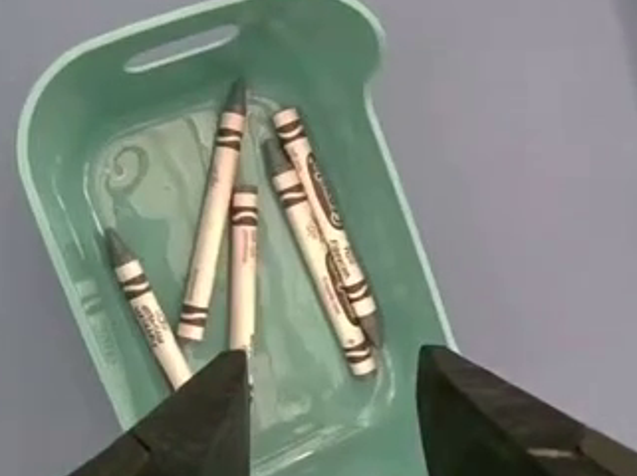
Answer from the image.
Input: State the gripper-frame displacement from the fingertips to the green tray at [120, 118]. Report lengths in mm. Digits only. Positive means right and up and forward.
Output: -60, +30, +123
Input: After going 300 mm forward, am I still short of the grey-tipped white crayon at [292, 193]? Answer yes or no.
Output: No
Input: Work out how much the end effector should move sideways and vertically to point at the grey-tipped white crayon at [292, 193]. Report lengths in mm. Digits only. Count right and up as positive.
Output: -3, +3
